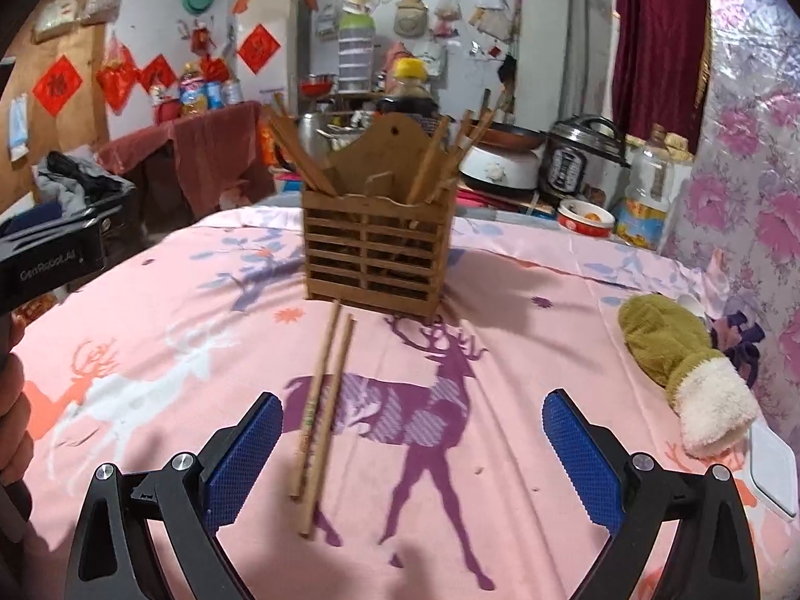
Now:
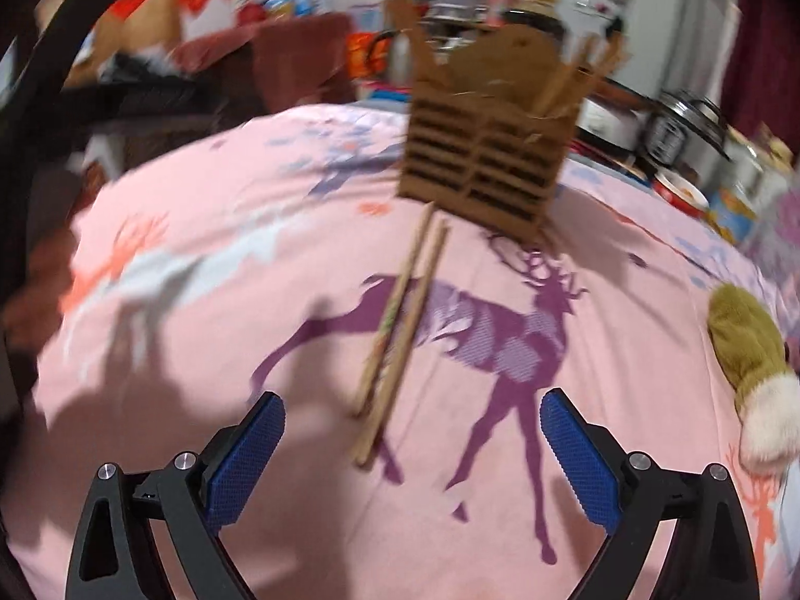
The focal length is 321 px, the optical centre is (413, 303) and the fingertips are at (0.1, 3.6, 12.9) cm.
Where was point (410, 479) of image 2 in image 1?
[347, 541]
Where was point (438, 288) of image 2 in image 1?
[348, 380]
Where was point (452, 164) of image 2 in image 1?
[348, 262]
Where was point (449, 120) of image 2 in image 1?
[337, 222]
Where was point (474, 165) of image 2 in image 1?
[366, 260]
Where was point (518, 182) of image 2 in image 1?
[407, 267]
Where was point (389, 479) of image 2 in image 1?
[331, 543]
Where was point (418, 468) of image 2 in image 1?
[352, 531]
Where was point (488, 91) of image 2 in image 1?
[367, 189]
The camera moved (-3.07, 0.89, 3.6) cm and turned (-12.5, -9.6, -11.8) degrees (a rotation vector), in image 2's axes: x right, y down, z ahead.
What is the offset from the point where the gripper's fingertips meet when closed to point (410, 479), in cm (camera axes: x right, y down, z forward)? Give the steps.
Same point in image 1: (347, 541)
Lens distortion: too large to triangulate
Depth ≈ 12.8 cm
Right of the camera ≈ -0.1 cm
Down from the camera ≈ 7.9 cm
From the fingertips = (right, down, depth) − fingertips = (-0.1, 7.9, 12.8) − (0.1, 3.6, 12.9) = (-0.2, 4.3, -0.1) cm
Between the fingers? no
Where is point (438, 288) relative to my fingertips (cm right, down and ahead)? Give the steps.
Same point in image 1: (348, 380)
Lens distortion: too large to triangulate
Depth ≈ 21.5 cm
Right of the camera = (x − centre x) × depth ÷ focal length = (438 − 413) × 21.5 ÷ 321 = 1.7 cm
Down from the camera = (y − centre y) × depth ÷ focal length = (288 − 303) × 21.5 ÷ 321 = -1.0 cm
From the fingertips = (right, down, depth) − fingertips = (1.7, -1.0, 21.5) − (0.1, 3.6, 12.9) = (1.6, -4.6, 8.6) cm
Between the fingers? no
